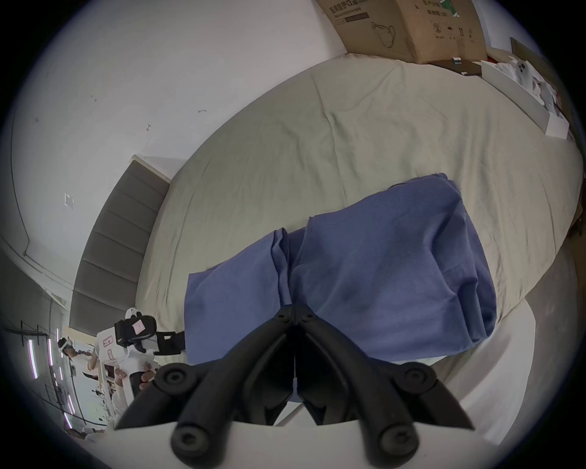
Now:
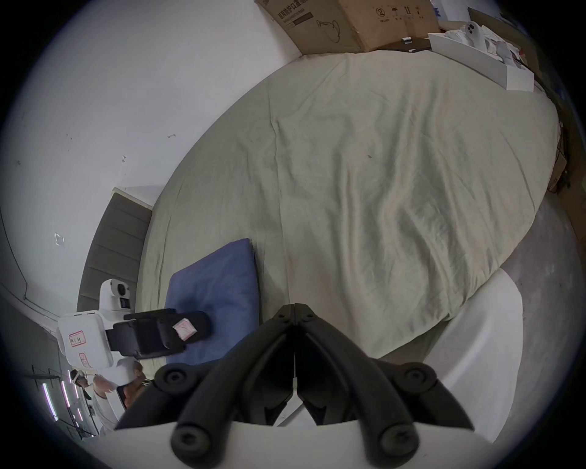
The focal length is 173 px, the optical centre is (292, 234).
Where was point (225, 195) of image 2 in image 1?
[269, 179]
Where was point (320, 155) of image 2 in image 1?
[386, 159]
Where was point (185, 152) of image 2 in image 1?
[214, 129]
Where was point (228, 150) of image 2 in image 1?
[270, 133]
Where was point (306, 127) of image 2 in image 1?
[368, 126]
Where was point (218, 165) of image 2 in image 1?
[258, 146]
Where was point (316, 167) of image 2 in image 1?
[384, 171]
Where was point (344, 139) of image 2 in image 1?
[411, 149]
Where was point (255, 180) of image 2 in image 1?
[309, 169]
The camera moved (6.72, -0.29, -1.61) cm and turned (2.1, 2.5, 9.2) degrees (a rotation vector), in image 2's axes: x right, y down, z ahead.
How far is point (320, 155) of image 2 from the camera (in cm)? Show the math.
Same point in image 1: (386, 159)
Lens distortion: too large to triangulate
Estimated depth: about 23.7 cm
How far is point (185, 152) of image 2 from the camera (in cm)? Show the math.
Same point in image 1: (214, 129)
Lens distortion: too large to triangulate
Estimated depth: about 92.9 cm
